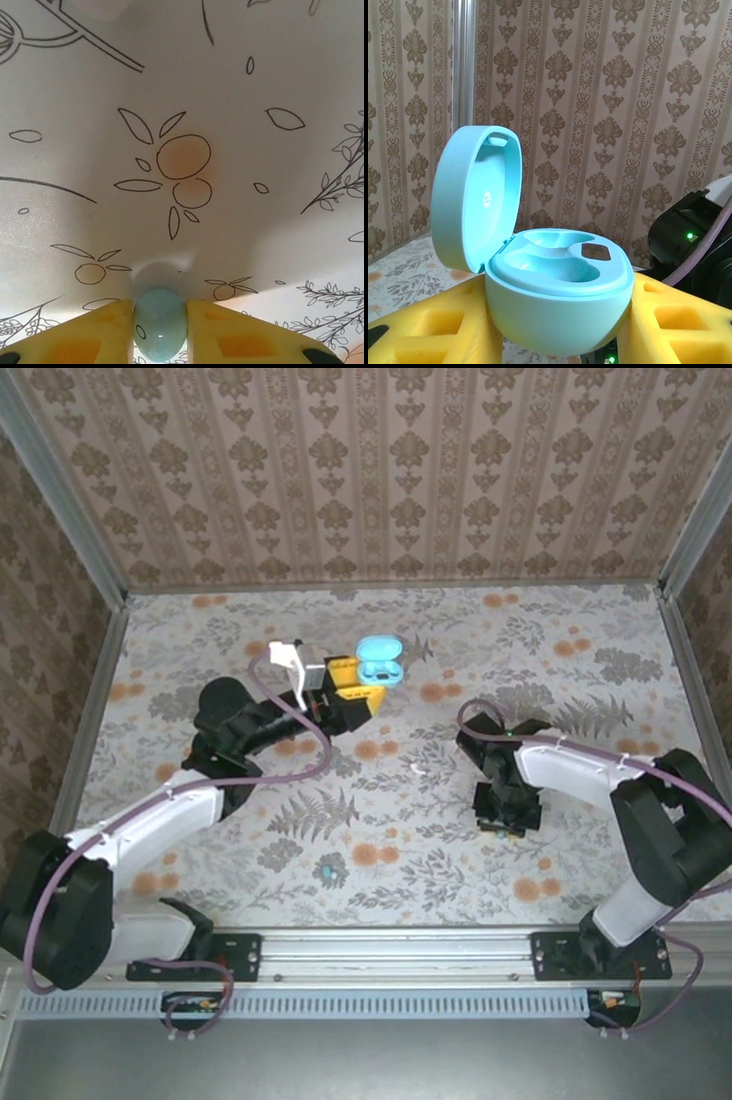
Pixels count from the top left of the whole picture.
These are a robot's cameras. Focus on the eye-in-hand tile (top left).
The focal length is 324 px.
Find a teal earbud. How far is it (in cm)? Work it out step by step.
Position in the image: (159, 324)
Edges: (159, 288), (159, 362)
Size in the image = 362 - 288 = 74 px
Actual size ≈ 2.0 cm
Distance = focal length · actual size / size in the image = 324 · 2.0 / 74 = 8.8 cm
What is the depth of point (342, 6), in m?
0.062
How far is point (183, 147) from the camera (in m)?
0.074
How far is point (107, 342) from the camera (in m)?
0.068
